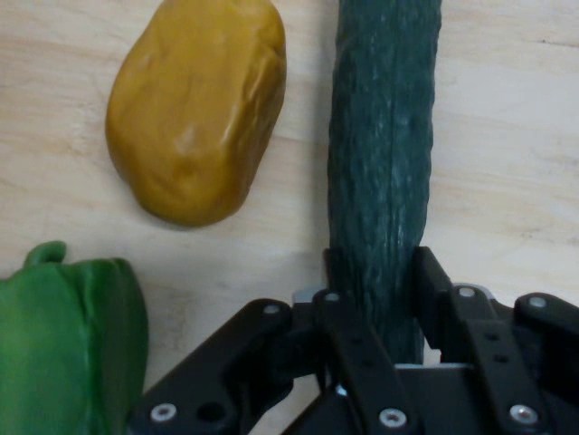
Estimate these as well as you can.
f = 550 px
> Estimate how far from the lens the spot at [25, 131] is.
Around 24 cm
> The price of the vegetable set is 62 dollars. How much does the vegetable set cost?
The vegetable set costs 62 dollars.
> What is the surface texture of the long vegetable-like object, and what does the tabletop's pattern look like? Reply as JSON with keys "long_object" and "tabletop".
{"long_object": "bumpy and ridged", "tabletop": "light wood grain"}
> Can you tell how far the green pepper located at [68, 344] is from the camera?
Around 16 cm
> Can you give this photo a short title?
Gripper Among the Vegetables
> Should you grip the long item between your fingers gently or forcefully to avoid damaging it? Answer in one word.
Gently
